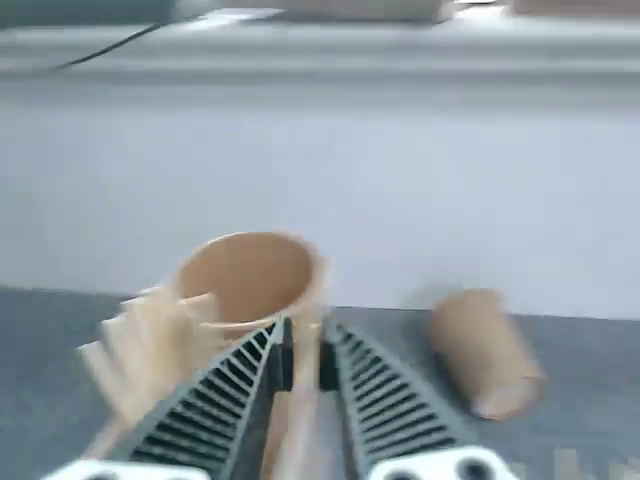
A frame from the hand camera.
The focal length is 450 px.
How far is point <508, 301> from me, looking through this camera?
46.7 centimetres
How far is point <618, 217> from me, looking through this camera?
40.6 centimetres
How far is point <518, 120> from me, looking through this camera?
37.9 centimetres
How far is point <114, 150> from me, looking through this camera?
46.6 centimetres
How far is point <51, 104> from me, looking through this camera?
45.4 centimetres
How far is point <68, 424> from me, looking through this camera?
37.9 centimetres
What's the distance from my viewpoint to point <23, 290>?
57.4 centimetres
